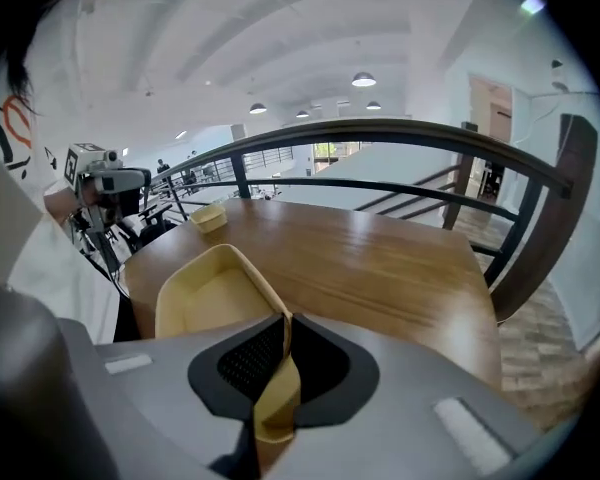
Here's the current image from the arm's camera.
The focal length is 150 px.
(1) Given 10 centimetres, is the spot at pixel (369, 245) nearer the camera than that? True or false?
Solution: false
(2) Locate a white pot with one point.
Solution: can't see any white pot
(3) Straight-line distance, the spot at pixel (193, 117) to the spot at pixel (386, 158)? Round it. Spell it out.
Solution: five hundred forty-eight centimetres
